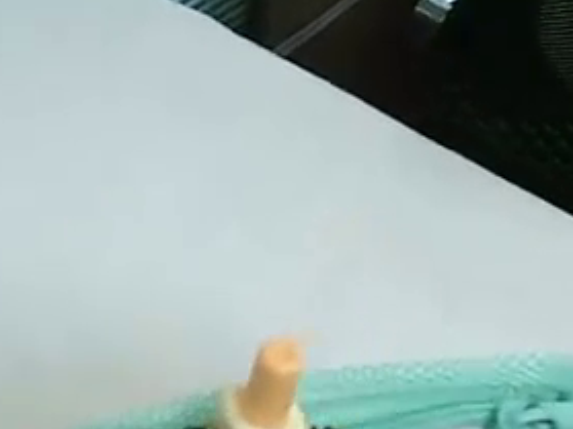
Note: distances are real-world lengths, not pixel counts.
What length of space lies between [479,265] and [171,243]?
5.47 inches

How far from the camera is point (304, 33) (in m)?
1.33

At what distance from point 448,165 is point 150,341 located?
0.582 feet

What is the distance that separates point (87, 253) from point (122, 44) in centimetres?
13.3

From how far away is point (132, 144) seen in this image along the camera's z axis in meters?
0.43

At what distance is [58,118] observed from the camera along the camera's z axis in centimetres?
43.7

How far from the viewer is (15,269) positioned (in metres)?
0.38

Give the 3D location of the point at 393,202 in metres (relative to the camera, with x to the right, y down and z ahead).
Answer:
(0.050, -0.006, 0.435)

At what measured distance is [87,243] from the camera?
0.39 meters

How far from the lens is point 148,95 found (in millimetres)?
455

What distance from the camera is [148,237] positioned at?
400mm

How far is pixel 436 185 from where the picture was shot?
447 millimetres

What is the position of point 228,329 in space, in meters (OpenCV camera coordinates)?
(-0.024, 0.047, 0.375)

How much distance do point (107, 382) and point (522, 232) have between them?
206 mm
